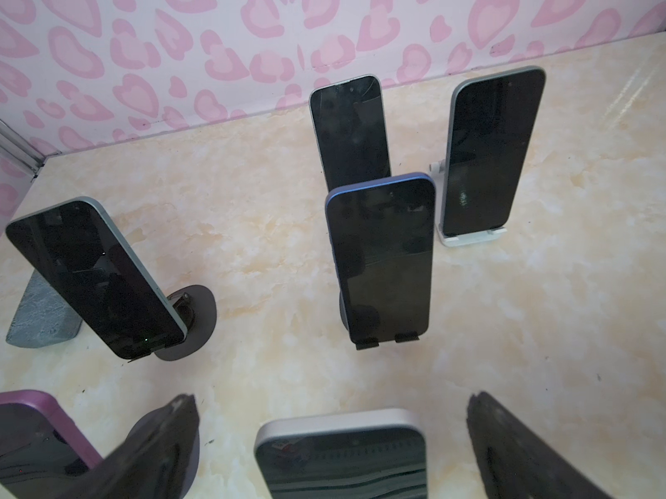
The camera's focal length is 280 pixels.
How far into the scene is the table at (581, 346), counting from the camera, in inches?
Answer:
Depth: 10.2 inches.
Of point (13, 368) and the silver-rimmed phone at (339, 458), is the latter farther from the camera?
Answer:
no
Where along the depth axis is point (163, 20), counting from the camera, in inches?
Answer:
About 16.5 inches.
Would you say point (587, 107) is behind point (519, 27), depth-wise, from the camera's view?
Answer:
no
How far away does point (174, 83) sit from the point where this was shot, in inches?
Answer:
I'd estimate 19.3 inches.
